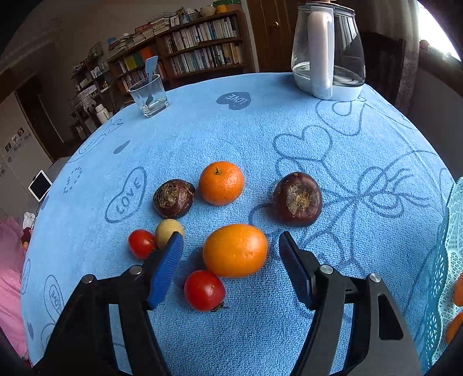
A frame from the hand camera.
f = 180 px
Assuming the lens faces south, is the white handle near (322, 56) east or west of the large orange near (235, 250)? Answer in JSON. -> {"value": "west"}
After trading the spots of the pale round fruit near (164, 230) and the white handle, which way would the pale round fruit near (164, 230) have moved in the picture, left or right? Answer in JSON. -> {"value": "right"}
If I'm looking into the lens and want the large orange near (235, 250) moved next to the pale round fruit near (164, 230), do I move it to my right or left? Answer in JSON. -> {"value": "right"}
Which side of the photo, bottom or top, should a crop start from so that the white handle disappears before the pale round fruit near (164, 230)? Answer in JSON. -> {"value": "top"}
